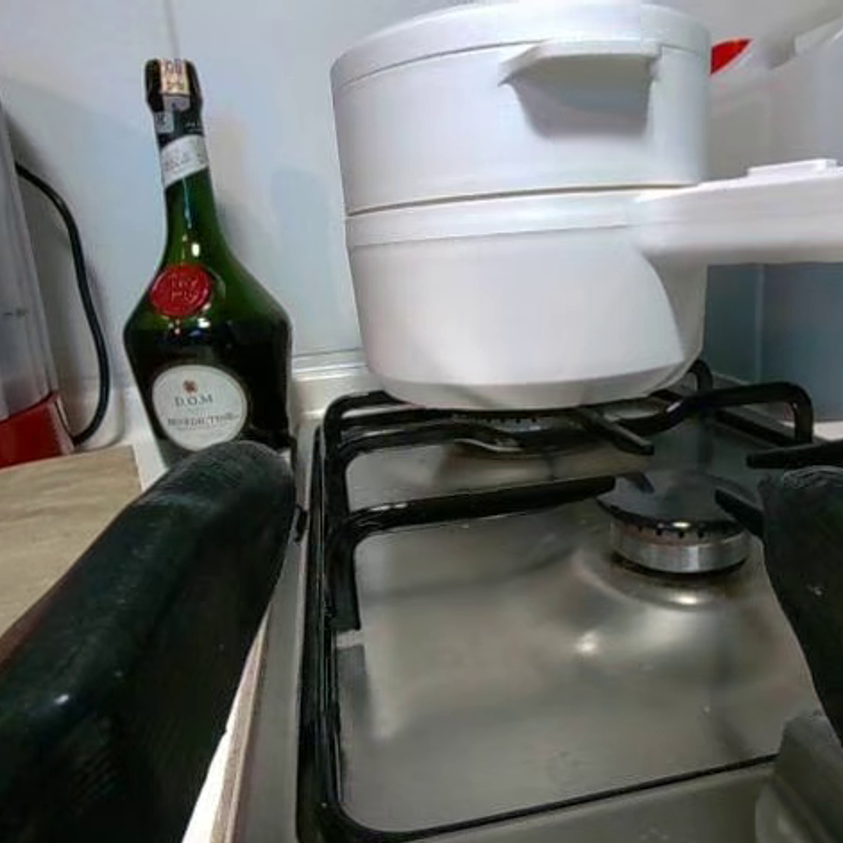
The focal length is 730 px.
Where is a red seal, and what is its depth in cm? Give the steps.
Pixel: (179, 290)
Opposite edges: (160, 312), (203, 269)
Span in the image = sqrt((203 - 160)**2 + (312 - 269)**2) = 61 px
Physical span ~ 3.5 cm
Distance = focal length * physical span / span in the image = 730 * 3.5 / 61 = 41.9 cm
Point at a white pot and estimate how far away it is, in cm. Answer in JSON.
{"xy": [482, 99], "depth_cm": 29.7}
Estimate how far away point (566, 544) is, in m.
0.26
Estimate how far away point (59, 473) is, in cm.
34.9
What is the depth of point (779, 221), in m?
0.27
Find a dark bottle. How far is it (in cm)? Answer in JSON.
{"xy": [208, 332], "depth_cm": 42.4}
